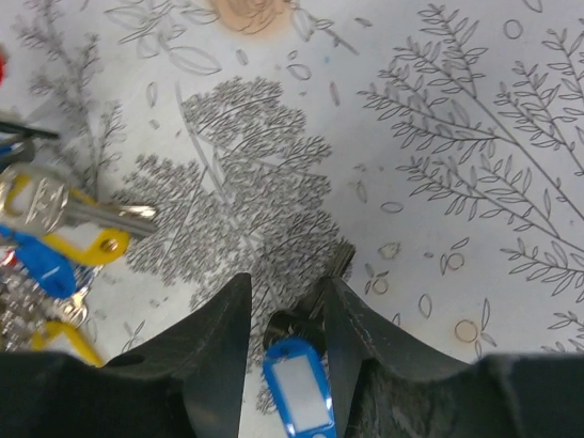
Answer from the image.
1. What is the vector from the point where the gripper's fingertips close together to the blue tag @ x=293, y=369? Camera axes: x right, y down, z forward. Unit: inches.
(0.1, 1.3, 0.5)
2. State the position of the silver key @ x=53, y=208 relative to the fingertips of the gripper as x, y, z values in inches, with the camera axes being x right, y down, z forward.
(-3.2, -1.1, -0.2)
